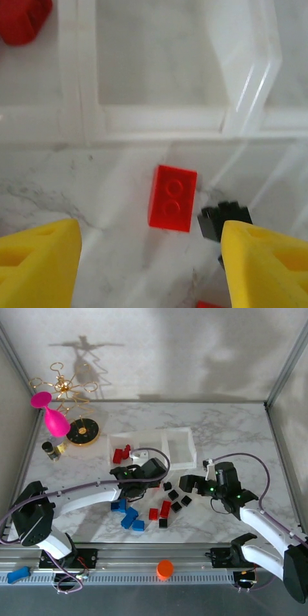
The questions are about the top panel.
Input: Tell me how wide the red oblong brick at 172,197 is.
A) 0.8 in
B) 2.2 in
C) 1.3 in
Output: C
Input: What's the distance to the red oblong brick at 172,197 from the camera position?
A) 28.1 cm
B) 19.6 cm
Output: B
